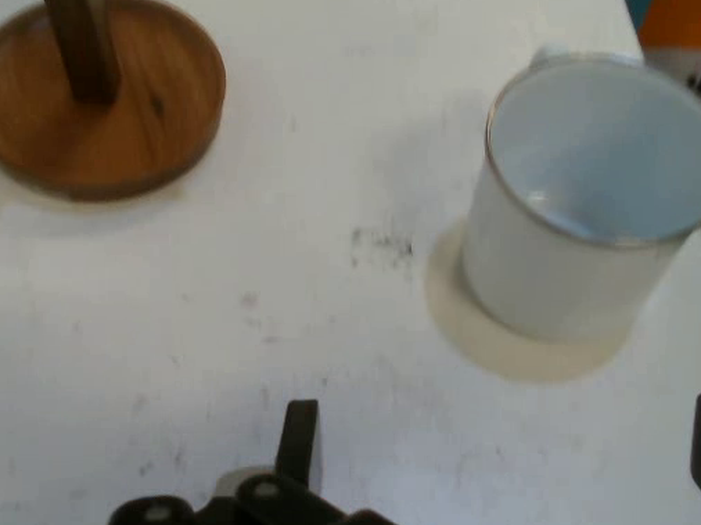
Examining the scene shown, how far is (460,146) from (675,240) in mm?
173

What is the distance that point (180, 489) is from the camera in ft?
1.260

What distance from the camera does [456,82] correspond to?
0.529 metres

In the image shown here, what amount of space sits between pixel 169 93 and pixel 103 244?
10.2 centimetres

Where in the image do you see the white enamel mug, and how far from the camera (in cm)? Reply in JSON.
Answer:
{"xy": [592, 202], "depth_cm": 46.0}

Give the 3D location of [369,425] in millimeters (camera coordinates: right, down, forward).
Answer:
(9, 79, 405)

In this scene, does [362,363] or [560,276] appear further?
[362,363]

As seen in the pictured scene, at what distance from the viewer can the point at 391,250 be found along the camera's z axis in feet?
1.512

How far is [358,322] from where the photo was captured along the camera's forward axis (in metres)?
0.436

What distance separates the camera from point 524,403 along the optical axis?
1.358ft

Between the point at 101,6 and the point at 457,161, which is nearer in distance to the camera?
the point at 101,6

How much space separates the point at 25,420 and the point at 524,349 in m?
0.248

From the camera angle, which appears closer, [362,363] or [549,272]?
[549,272]

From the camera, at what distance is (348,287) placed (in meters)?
0.447

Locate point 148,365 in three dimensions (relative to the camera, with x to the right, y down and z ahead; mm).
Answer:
(-101, 51, 418)

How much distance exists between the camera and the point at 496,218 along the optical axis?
380mm

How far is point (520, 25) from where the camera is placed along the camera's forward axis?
21.95 inches

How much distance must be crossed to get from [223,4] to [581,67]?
262 millimetres
